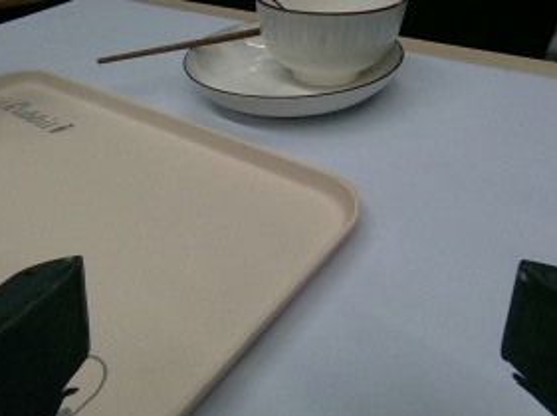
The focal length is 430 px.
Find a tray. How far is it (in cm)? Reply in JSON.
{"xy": [78, 187], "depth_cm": 28.4}
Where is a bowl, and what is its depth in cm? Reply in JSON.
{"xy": [332, 36], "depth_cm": 30.3}
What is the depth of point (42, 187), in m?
0.288
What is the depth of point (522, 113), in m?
0.314
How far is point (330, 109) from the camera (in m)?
0.311
